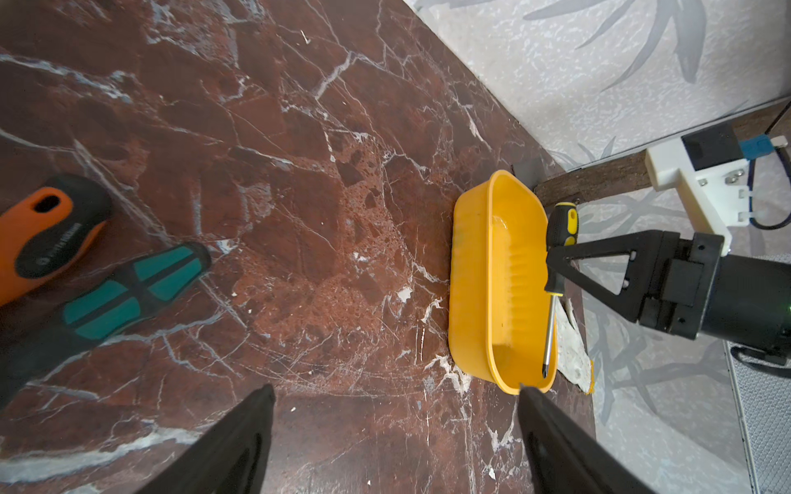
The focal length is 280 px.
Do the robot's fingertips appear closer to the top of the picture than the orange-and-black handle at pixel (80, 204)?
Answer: No
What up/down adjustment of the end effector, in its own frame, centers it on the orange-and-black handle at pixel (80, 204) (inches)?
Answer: Up 1.7 in
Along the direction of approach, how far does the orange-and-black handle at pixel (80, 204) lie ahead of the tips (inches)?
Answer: 2.6 in
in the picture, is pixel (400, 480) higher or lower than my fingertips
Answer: Lower
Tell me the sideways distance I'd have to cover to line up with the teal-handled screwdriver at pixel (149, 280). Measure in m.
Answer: Left 0.128 m
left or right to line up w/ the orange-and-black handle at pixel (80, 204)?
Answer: Left
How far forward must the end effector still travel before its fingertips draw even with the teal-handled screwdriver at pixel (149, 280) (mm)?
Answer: 59 mm
